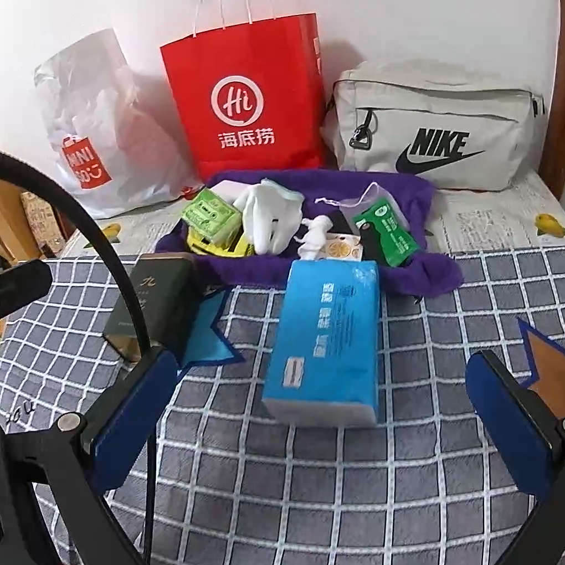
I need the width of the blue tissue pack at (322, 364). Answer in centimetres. 8.6 centimetres wide.
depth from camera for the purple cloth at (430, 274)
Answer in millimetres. It's 365 millimetres away.
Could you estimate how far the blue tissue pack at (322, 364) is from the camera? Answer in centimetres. 26.1 centimetres, roughly.
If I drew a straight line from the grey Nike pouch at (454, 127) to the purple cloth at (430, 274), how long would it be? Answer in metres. About 0.251 metres, straight-line.
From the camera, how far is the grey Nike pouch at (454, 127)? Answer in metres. 0.467 metres, roughly.
